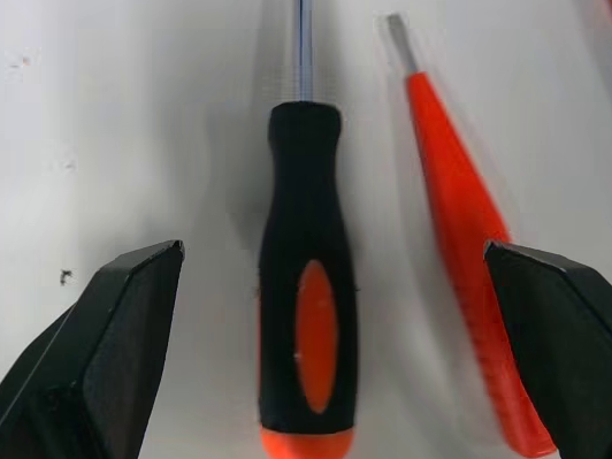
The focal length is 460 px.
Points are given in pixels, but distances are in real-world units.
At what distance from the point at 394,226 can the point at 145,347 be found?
2.64 inches

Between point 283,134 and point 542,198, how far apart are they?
71 mm

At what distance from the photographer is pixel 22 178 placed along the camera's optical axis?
11.0cm

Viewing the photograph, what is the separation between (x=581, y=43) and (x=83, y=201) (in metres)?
0.143

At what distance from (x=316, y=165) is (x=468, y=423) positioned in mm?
75

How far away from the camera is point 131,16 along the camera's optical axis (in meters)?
0.119

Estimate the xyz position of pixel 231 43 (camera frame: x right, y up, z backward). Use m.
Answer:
(-0.020, 0.050, -0.120)

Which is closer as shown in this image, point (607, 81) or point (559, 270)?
point (559, 270)

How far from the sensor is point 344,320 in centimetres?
10.6

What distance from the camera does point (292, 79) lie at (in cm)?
12.2

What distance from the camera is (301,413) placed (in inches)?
3.87

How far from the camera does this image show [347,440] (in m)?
0.102

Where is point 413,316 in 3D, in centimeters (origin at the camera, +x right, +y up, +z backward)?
(2.7, -2.2, -11.4)

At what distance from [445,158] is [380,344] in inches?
2.04

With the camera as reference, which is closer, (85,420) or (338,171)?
(85,420)

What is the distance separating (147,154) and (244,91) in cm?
3.0

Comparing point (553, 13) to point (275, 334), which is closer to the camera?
point (275, 334)

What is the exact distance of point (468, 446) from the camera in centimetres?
11.1

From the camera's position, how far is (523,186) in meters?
0.121

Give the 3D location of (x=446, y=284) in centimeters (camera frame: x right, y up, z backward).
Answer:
(3.6, -1.4, -11.7)

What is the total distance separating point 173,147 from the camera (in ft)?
0.377

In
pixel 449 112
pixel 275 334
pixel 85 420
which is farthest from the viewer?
pixel 449 112

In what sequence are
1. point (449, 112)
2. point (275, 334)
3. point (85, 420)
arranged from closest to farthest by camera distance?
point (85, 420), point (275, 334), point (449, 112)
